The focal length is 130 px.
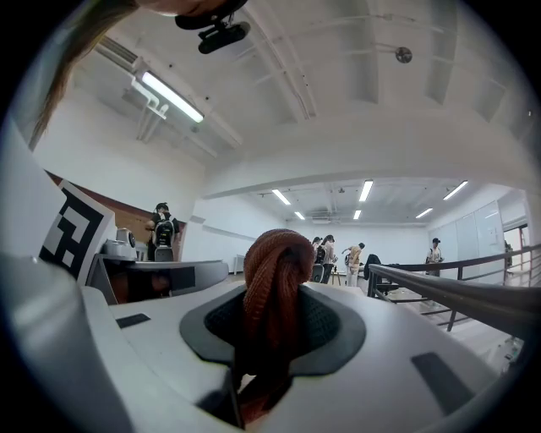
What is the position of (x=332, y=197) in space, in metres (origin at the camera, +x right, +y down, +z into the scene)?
(2.438, -0.866, 4.909)

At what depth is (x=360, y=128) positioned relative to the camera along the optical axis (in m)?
1.555

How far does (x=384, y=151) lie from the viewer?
4.349 ft

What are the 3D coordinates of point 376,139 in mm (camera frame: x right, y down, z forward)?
(1534, -1177, 1403)

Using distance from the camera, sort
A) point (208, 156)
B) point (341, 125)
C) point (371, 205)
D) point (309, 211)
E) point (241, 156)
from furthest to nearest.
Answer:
1. point (309, 211)
2. point (371, 205)
3. point (208, 156)
4. point (241, 156)
5. point (341, 125)

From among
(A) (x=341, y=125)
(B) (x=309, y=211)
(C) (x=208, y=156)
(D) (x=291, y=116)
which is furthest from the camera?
(B) (x=309, y=211)

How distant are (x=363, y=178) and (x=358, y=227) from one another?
5.212 m

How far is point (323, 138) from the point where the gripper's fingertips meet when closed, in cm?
237.8

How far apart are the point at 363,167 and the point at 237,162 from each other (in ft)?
8.182

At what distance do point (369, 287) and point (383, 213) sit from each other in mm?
5693

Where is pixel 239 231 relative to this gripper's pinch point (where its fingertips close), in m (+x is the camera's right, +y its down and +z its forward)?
(-1.287, 0.441, 4.838)

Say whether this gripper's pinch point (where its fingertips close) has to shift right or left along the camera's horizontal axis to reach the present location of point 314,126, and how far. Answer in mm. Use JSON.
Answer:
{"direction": "right", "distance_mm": 775}

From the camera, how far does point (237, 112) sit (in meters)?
2.132

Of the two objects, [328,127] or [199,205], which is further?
[199,205]

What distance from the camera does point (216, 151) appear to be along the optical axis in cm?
332.8

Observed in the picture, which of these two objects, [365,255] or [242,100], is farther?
[365,255]

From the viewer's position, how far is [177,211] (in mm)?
3068

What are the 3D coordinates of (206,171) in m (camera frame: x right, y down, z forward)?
(-2.016, -1.455, 3.550)

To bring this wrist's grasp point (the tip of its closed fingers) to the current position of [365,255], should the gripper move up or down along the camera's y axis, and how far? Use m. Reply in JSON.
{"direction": "down", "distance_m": 1.720}

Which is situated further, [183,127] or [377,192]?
[377,192]

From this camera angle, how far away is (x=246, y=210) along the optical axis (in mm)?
5281

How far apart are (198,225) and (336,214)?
5939 mm

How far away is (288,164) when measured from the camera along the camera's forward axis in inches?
80.87

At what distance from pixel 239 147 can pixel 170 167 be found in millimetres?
2017

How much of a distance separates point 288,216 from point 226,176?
4.719m

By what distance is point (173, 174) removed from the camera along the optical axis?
2939mm

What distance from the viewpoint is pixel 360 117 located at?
1.581 m
